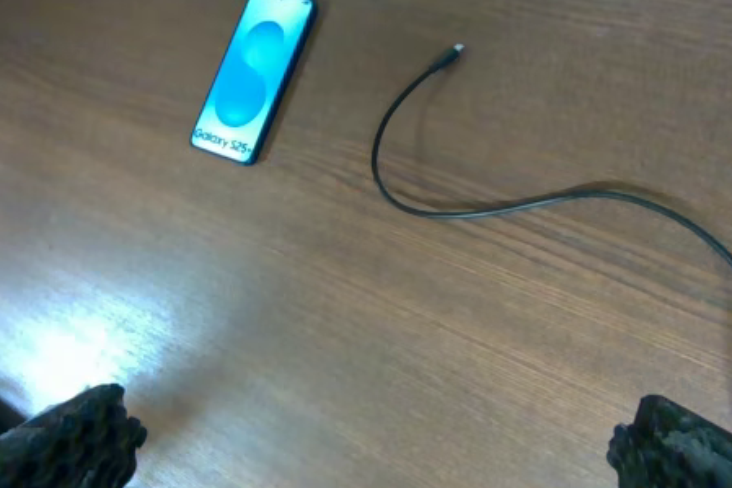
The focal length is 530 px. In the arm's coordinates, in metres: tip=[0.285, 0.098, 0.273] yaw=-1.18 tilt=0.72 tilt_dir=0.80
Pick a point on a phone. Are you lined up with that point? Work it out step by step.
Phone: at (237, 113)
Spot straight below the gripper: (524, 366)
Error right in the image ≈ -0.238 m
Error up in the image ≈ 0.214 m
Image right, in the arm's axes = (cos(yaw), sin(yaw)) = (cos(-1.18), sin(-1.18)) = (0.381, -0.925)
Image up, in the arm's axes = (-sin(yaw), cos(yaw)) = (0.925, 0.381)
Move = error right × image right + error up × image up = -0.238 × (0.381, -0.925) + 0.214 × (0.925, 0.381) = (0.107, 0.302) m
New position = tip + move = (0.285, 0.098) + (0.107, 0.302) = (0.392, 0.400) m
Distance to move = √(0.107² + 0.302²) = 0.320 m
Lined up (within 0.02 m)? 0.320 ≥ 0.02, so no
